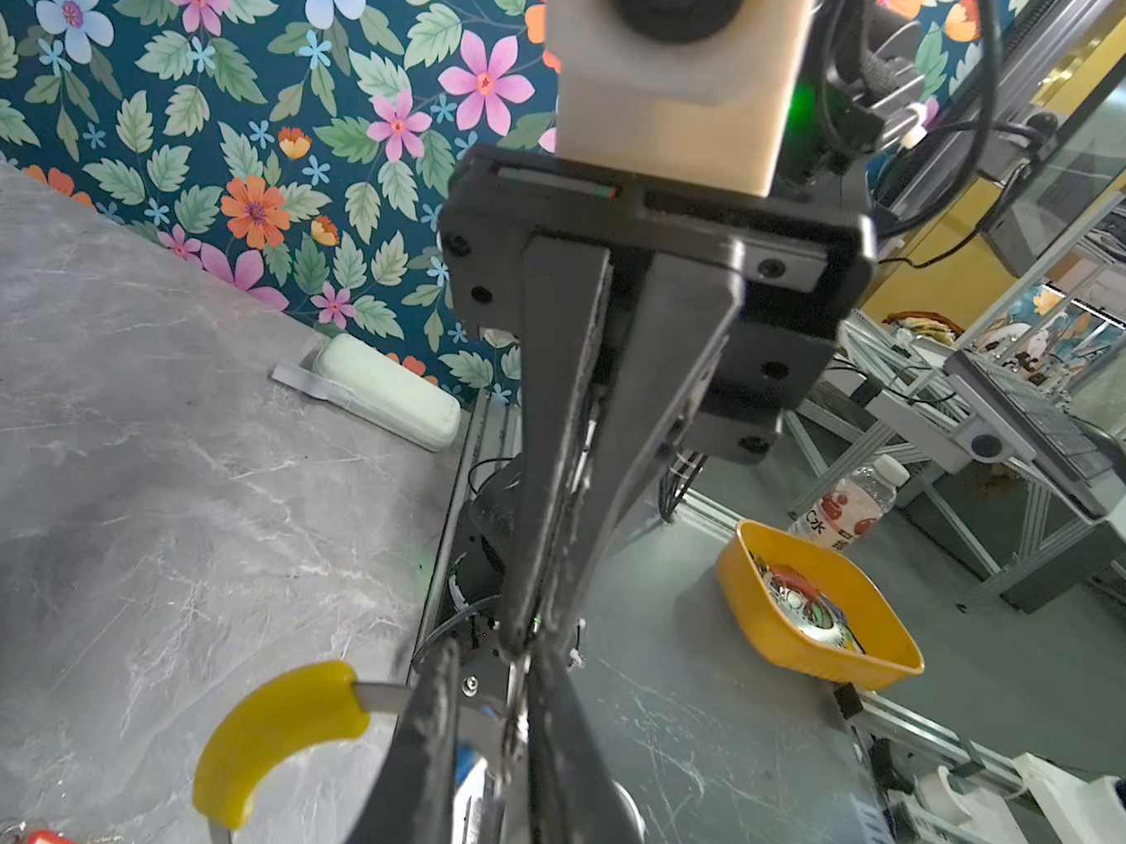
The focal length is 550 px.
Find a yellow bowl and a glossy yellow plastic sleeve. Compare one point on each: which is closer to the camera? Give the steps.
Yellow bowl: pixel (888, 661), depth ~ 62.5 cm
Glossy yellow plastic sleeve: pixel (300, 713), depth ~ 12.5 cm
Comparison: 12.5 < 62.5
Closer: glossy yellow plastic sleeve
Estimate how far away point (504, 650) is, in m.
0.101
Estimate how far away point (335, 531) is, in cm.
49.1
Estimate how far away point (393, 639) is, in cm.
44.4
